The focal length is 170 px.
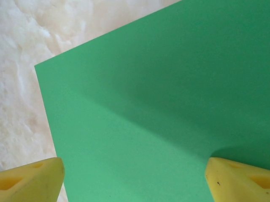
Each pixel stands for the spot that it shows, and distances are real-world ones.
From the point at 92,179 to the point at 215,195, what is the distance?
0.11 meters

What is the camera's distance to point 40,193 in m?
0.07

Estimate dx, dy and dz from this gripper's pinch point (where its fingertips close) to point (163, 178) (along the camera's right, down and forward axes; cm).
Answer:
(1.8, 1.5, 1.7)

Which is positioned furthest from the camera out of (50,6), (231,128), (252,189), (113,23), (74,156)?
(74,156)

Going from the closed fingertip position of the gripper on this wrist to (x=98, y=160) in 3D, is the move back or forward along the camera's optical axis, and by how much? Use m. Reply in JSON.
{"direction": "forward", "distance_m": 0.049}

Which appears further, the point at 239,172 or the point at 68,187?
the point at 68,187

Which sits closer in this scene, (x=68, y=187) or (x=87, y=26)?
(x=87, y=26)

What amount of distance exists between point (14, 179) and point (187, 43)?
101 millimetres

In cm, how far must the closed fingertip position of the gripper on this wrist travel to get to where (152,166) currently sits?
2.4

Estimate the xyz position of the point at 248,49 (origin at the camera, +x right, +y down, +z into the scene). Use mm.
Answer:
(50, -23, 72)

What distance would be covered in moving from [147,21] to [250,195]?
0.09 m

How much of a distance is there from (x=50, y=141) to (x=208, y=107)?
0.17 meters

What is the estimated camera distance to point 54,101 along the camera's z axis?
16.0 centimetres

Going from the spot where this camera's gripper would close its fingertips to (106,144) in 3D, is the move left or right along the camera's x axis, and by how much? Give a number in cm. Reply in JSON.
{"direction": "left", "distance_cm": 2.4}

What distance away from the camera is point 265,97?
0.07 metres

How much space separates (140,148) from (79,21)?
10.3 centimetres

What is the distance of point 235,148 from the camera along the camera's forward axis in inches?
3.25

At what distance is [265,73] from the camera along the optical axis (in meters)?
0.07

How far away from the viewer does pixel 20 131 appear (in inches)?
8.65

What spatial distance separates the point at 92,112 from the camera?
134 millimetres

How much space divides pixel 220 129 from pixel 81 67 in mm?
106

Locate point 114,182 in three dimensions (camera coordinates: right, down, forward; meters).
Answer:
(-0.017, 0.067, 0.137)

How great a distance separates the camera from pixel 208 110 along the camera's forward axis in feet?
0.28

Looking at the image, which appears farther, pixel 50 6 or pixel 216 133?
pixel 50 6

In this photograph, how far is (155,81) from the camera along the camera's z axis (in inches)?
3.88

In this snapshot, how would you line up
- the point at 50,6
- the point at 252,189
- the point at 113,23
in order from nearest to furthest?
the point at 252,189
the point at 113,23
the point at 50,6

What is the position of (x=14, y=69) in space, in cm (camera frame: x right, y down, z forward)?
(-14.2, -3.9, 19.3)
